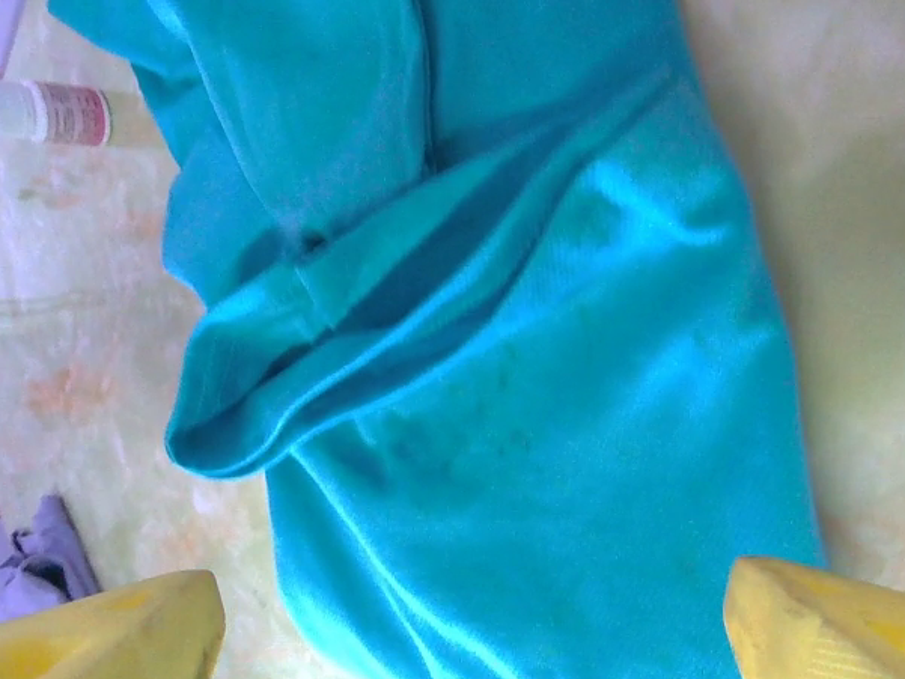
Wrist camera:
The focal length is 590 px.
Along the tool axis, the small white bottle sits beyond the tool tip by 240 millimeters.
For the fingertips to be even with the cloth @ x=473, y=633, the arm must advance 60 millimeters.
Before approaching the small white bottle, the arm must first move 206 millimeters to the left and 66 millimeters up.
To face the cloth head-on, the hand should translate 2 millimeters to the right and 80 millimeters down.
